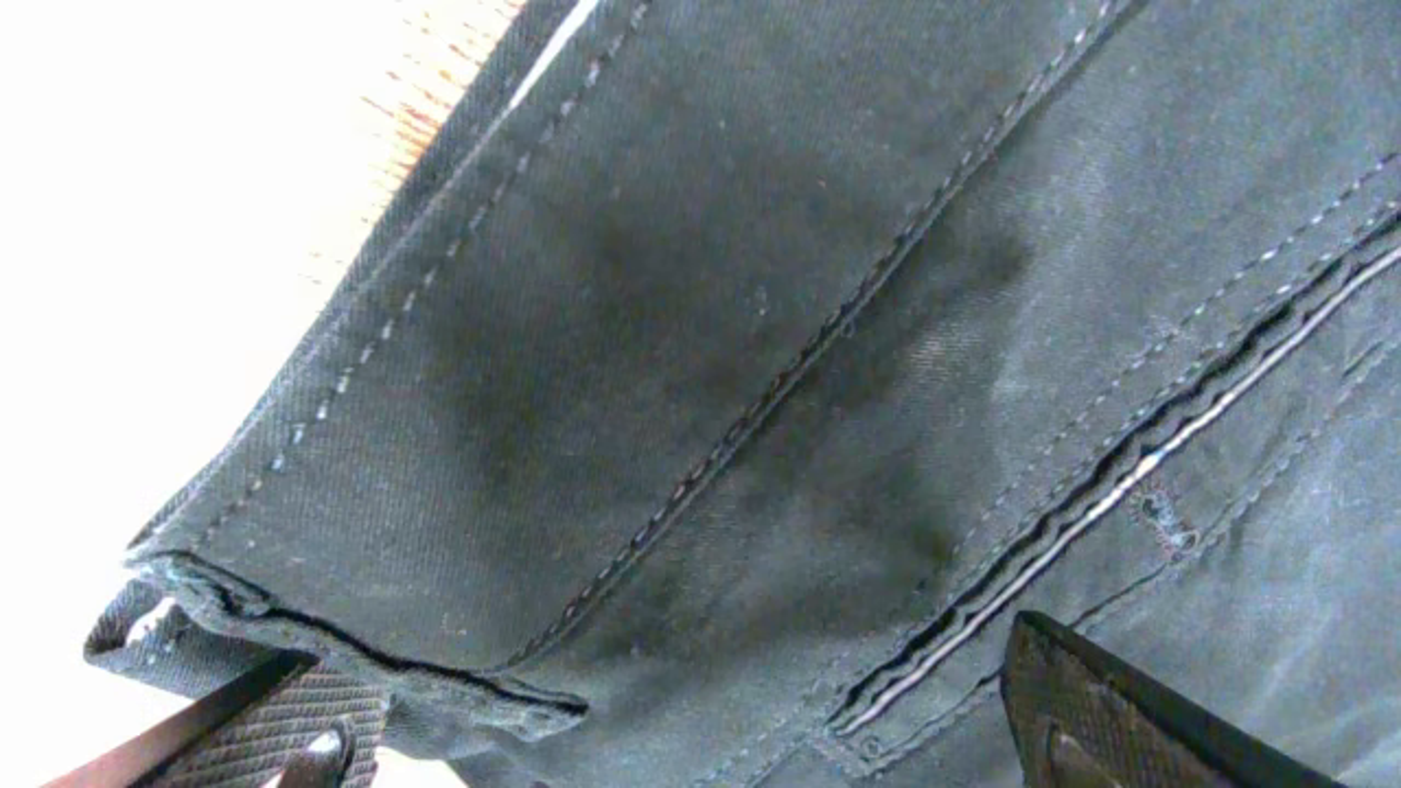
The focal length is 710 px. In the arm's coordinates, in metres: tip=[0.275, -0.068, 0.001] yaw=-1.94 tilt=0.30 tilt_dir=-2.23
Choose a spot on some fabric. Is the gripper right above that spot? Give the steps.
Fabric: at (848, 346)
Spot straight below the gripper: (687, 625)
Gap right in the picture ~ 0.021 m
Gap up in the picture ~ 0.039 m
Picture right, in the arm's axes = (cos(yaw), sin(yaw)) = (cos(-1.94), sin(-1.94)) = (-0.361, -0.933)
Picture up, in the arm's axes = (-sin(yaw), cos(yaw)) = (0.933, -0.361)
Move = gap right * picture right + gap up * picture up = 0.021 * (-0.361, -0.933) + 0.039 * (0.933, -0.361) = (0.029, -0.034) m
New position = tip + move = (0.275, -0.068) + (0.029, -0.034) = (0.304, -0.102) m
Length of the move = sqrt(0.029**2 + (-0.034)**2) = 0.045 m
Lined up (within 0.02 m)? 0.045 >= 0.02, so no
